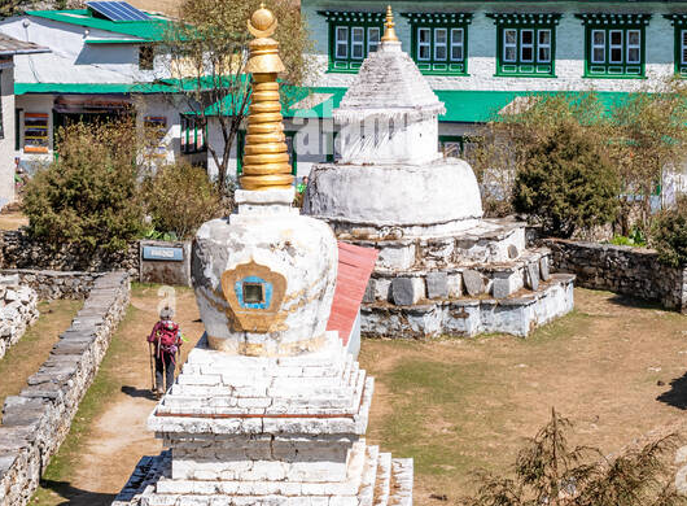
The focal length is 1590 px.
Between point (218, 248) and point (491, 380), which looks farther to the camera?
point (491, 380)

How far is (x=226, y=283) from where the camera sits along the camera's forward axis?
17150mm

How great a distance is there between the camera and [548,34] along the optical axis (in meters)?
48.7

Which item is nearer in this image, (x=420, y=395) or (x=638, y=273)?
(x=420, y=395)

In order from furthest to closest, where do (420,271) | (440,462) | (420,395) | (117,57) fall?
(117,57), (420,271), (420,395), (440,462)

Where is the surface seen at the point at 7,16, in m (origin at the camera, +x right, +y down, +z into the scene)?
(-11.78, -8.29, 55.54)

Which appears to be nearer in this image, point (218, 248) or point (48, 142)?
point (218, 248)

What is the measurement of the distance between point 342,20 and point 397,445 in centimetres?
3165

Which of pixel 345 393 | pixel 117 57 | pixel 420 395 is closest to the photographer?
pixel 345 393

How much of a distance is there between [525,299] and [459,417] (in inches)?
279

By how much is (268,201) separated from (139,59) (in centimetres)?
3537

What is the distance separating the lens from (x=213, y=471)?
1677cm

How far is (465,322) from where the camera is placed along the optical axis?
30544 mm

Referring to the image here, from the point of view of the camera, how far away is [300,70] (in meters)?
50.2

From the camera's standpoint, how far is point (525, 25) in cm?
4899

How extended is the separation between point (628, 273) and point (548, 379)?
7.91 m

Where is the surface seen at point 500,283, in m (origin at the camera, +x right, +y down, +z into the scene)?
(3.09, 0.59, 31.20)

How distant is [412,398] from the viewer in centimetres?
2540

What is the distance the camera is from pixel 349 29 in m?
52.0

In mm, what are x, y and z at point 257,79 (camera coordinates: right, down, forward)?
(-970, -1949, 17844)

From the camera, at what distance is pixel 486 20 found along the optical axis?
49555 millimetres

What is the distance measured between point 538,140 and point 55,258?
38.1 feet

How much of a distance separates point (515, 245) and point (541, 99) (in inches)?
406
